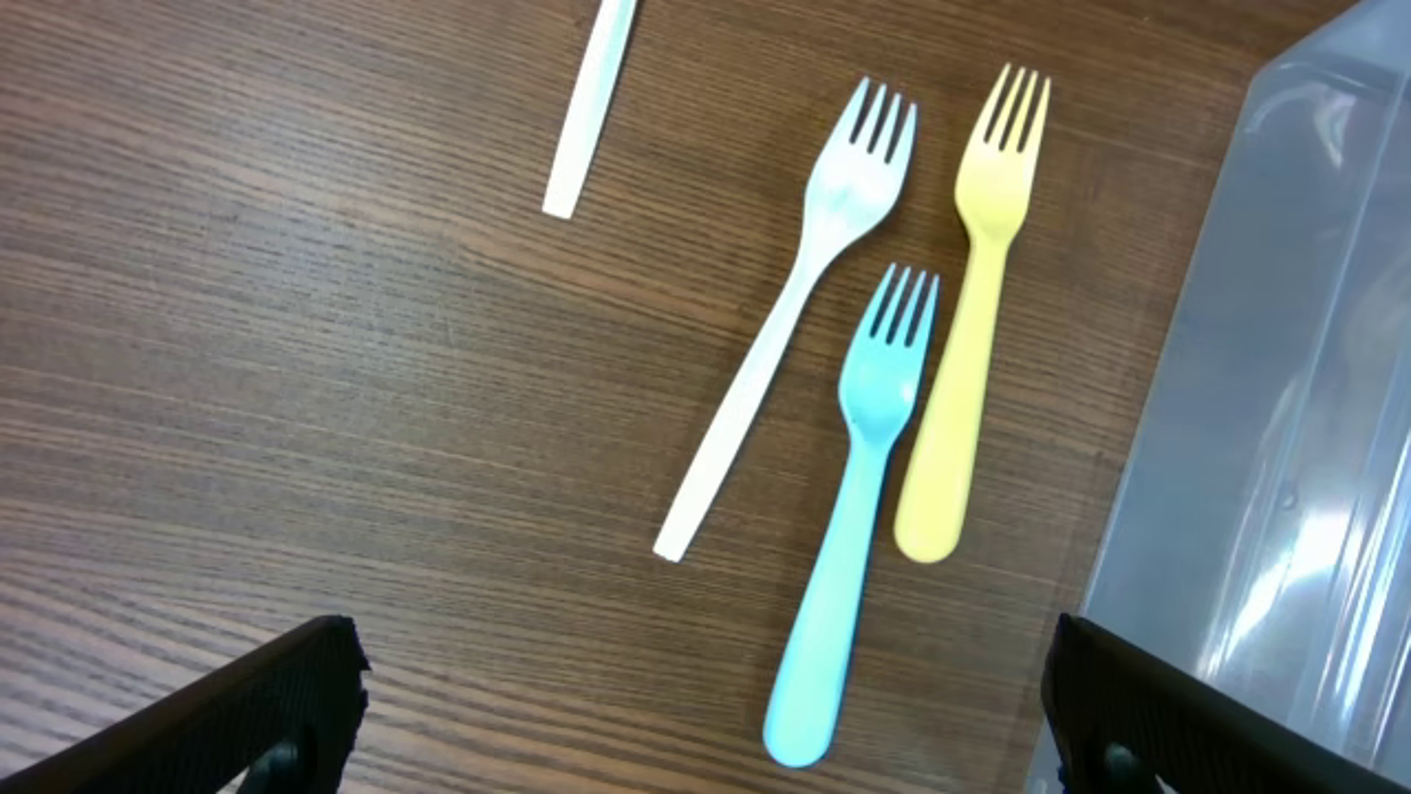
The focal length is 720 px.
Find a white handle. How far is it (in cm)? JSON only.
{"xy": [746, 393], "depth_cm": 22.6}
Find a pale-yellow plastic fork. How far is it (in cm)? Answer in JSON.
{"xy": [1002, 153], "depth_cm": 23.3}
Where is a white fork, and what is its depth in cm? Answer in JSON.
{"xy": [860, 168], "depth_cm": 22.0}
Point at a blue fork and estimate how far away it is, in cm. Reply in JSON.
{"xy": [885, 365], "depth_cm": 22.8}
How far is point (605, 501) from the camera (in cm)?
22.2
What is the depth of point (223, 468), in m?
0.208
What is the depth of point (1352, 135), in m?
0.252
